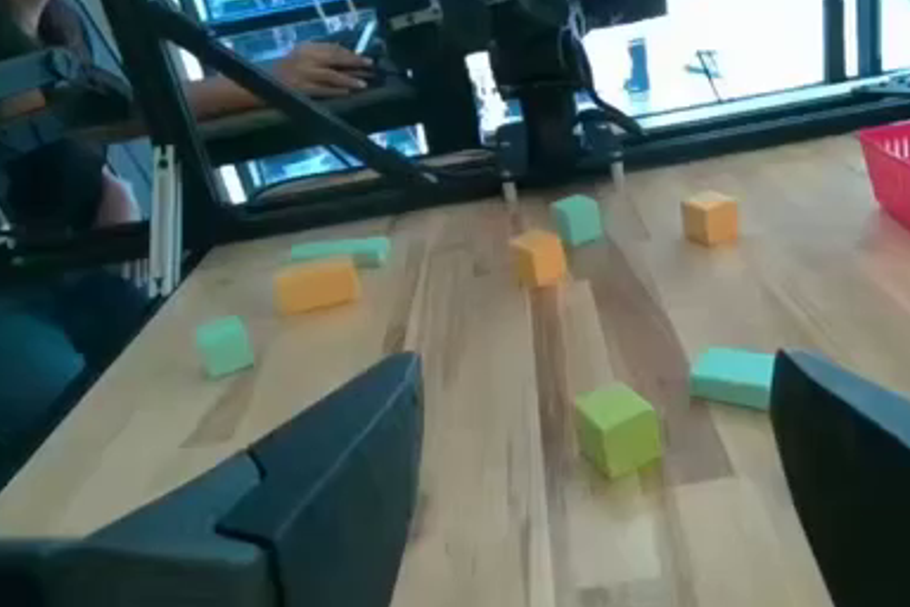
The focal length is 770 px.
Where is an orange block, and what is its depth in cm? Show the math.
Pixel: (316, 285)
Opposite edges: (276, 291), (356, 278)
Size in the image = √((356 − 276)² + (291 − 278)²) = 81 px
Real size ≈ 6.2 cm
Distance from the camera = focal length × real size ÷ size in the image = 770 × 6.2 ÷ 81 = 58.9 cm
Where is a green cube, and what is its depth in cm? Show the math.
Pixel: (617, 416)
Opposite edges: (603, 386), (631, 469)
Size in the image = √((631 − 603)² + (469 − 386)²) = 88 px
Real size ≈ 4.1 cm
Distance from the camera = focal length × real size ÷ size in the image = 770 × 4.1 ÷ 88 = 35.9 cm
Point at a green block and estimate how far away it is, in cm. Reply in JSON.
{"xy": [733, 371], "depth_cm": 40.2}
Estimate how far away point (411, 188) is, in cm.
78.1
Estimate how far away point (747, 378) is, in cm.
39.5
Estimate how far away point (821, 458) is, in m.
0.090
